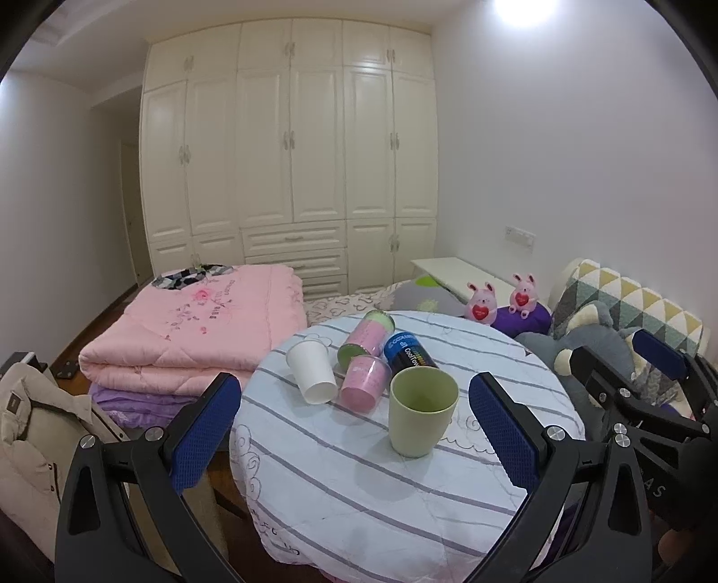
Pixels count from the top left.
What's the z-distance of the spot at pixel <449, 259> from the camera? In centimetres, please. 192.9 centimetres
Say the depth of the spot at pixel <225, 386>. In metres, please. 0.094 metres
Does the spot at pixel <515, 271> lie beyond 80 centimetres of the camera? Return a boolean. true
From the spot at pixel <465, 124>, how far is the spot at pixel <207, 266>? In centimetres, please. 194.3 centimetres
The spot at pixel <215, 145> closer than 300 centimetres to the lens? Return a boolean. true
